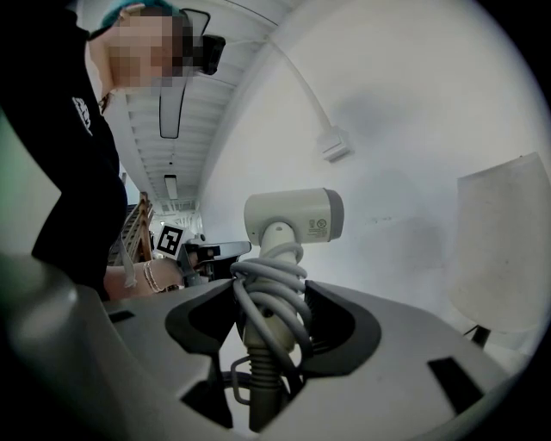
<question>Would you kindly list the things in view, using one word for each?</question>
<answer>Person, hairdryer, cord, gripper, lampshade, marker, wall, ceiling, light</answer>
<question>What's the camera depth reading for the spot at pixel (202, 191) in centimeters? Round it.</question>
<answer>237 cm.</answer>
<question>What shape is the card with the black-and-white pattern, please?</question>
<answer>Roughly square</answer>
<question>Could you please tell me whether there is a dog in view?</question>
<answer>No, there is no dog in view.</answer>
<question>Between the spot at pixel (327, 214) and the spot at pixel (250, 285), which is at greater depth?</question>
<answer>The spot at pixel (327, 214).</answer>
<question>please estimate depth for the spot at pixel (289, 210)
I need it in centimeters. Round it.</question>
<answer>13 cm.</answer>
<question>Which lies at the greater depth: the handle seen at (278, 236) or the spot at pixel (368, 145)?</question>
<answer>The spot at pixel (368, 145).</answer>
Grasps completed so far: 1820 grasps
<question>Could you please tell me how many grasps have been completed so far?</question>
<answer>So far, 1820 grasps have been completed.</answer>
